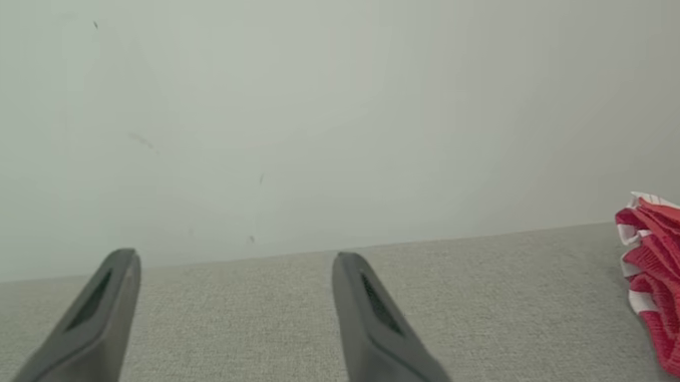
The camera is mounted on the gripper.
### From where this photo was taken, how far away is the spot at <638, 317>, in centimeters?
From the viewpoint of this photo, the spot at <638, 317> is 32.7 cm away.

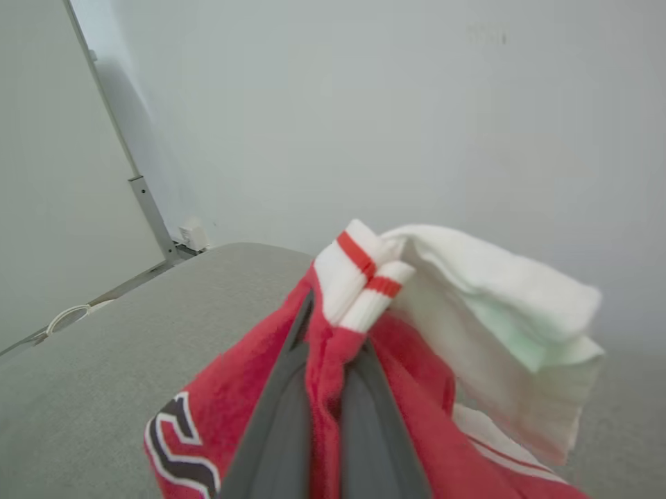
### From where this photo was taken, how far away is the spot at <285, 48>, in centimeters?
From the viewpoint of this photo, the spot at <285, 48> is 62.4 cm away.

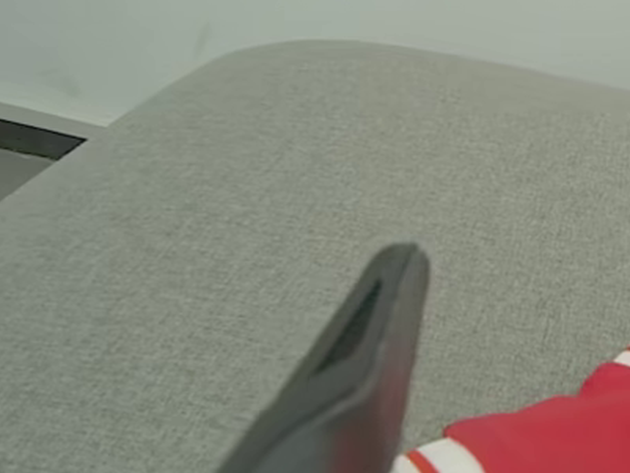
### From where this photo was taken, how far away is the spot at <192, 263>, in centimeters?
From the viewpoint of this photo, the spot at <192, 263> is 29.7 cm away.

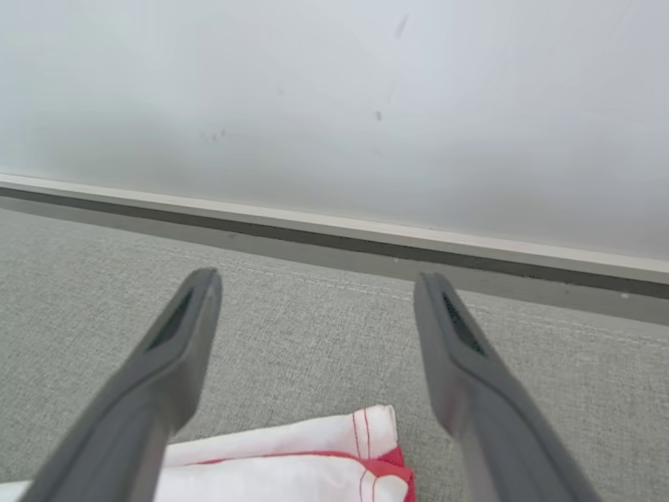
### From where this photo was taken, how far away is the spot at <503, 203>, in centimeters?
From the viewpoint of this photo, the spot at <503, 203> is 49.5 cm away.

